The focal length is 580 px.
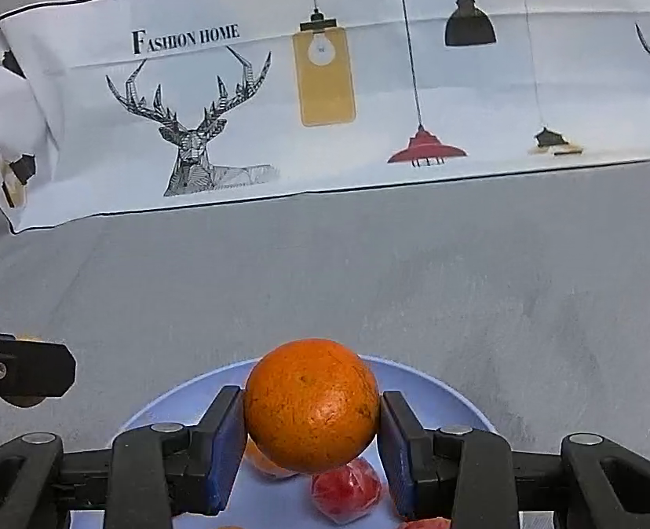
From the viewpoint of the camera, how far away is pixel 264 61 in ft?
2.13

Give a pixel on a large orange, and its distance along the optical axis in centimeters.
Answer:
(310, 406), 13.0 centimeters

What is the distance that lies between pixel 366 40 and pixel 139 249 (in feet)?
1.12

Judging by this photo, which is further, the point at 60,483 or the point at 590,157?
the point at 590,157

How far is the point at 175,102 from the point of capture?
0.66m

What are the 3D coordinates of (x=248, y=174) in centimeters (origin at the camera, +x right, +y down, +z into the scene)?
(-8.3, -9.8, 62.6)

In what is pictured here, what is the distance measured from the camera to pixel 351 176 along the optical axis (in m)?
0.59

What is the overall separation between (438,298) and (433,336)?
4.2 cm

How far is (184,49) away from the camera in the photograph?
2.135ft

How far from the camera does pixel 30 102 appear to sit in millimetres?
631

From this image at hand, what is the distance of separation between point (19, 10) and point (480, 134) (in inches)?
23.03

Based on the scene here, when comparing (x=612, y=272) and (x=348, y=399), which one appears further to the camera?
(x=612, y=272)

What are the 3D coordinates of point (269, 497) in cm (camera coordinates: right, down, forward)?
(-2.6, 11.3, 26.7)

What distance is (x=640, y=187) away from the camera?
48.9 cm

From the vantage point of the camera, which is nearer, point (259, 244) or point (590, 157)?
point (259, 244)

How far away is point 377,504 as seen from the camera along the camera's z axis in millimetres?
255

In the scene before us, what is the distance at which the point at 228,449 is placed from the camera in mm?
114

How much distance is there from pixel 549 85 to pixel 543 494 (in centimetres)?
62.1
